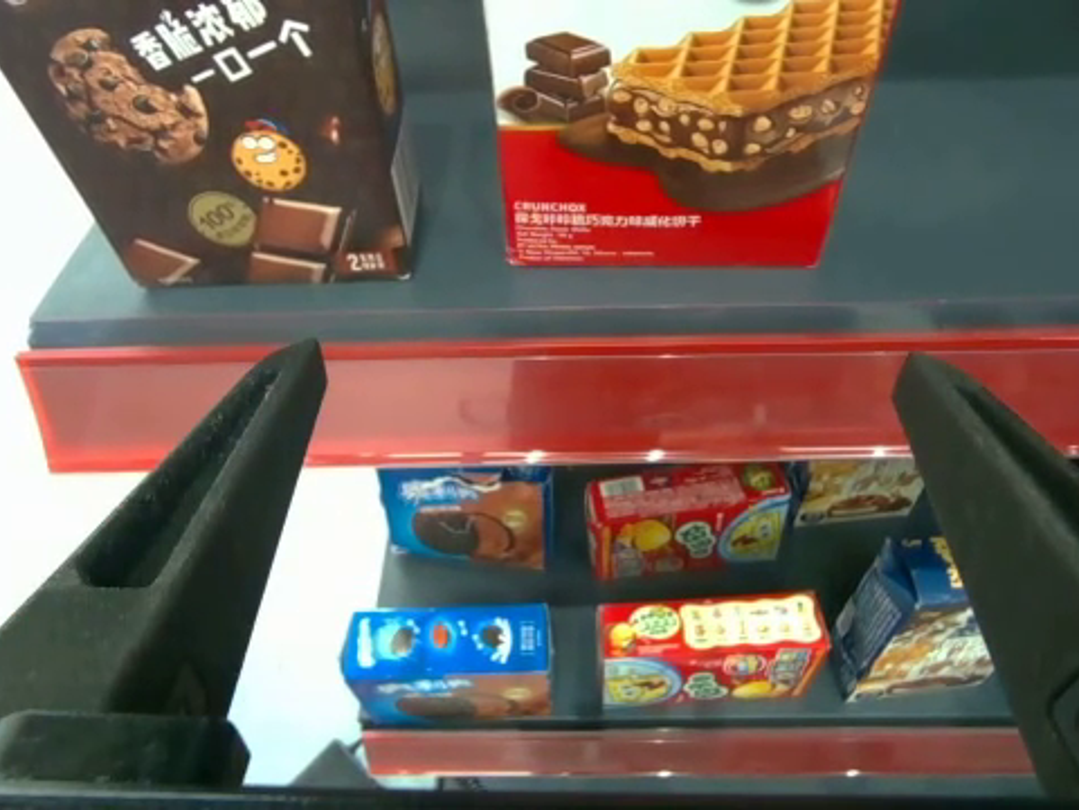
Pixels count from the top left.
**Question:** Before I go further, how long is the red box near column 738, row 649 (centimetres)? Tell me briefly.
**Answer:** I'd say 13.7 cm.

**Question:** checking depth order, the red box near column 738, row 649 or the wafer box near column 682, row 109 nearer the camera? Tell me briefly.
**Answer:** That's the wafer box.

